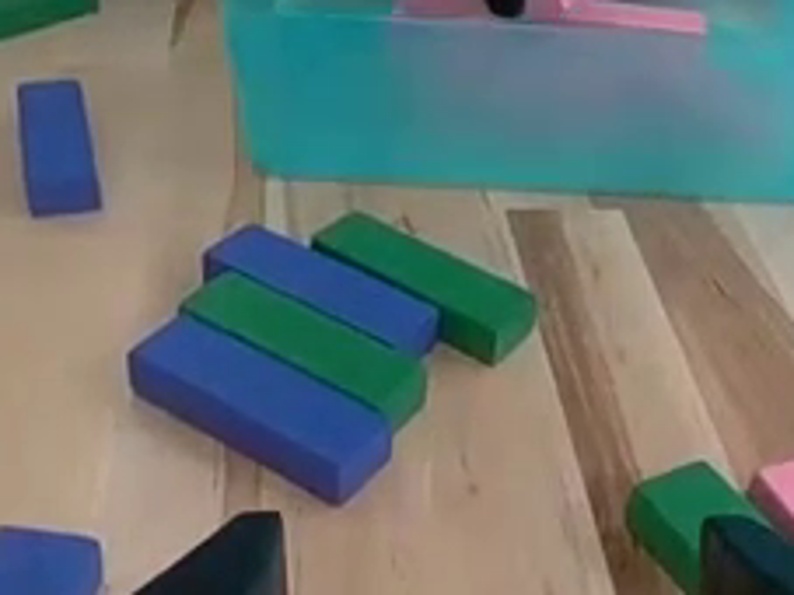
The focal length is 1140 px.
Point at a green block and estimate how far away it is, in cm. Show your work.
Position in the image: (487, 309)
Edges: (320, 233), (523, 335)
Size in pixels = sqrt((523 - 320)**2 + (335 - 233)**2) = 227 px
True size ~ 7.6 cm
Distance from the camera = focal length * true size / size in pixels = 1140 * 7.6 / 227 = 38.2 cm
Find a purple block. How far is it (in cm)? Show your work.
Position in the image: (295, 421)
Edges: (234, 449), (282, 364)
Size in pixels = sqrt((282 - 234)**2 + (449 - 364)**2) = 98 px
True size ~ 2.7 cm
Distance from the camera = focal length * true size / size in pixels = 1140 * 2.7 / 98 = 31.4 cm
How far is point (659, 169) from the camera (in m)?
0.42
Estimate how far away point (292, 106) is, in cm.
40.6
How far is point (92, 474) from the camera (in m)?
0.30
